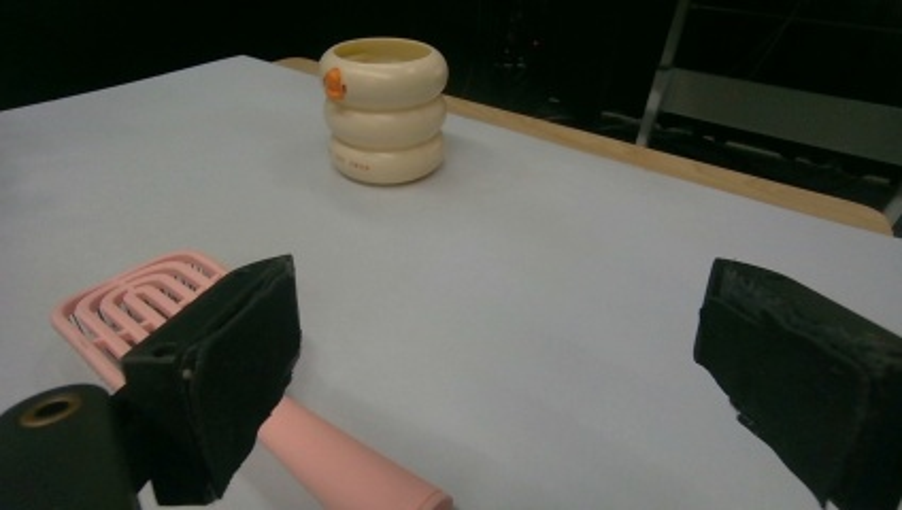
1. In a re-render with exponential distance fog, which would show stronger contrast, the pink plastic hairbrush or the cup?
the pink plastic hairbrush
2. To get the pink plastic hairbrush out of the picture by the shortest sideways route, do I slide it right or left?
left
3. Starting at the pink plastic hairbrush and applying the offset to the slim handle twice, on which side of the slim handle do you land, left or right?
right
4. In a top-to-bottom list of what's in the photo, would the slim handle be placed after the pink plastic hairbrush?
yes
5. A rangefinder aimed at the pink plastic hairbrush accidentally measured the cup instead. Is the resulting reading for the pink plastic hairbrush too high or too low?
too high
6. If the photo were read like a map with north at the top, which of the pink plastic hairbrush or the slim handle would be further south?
the slim handle
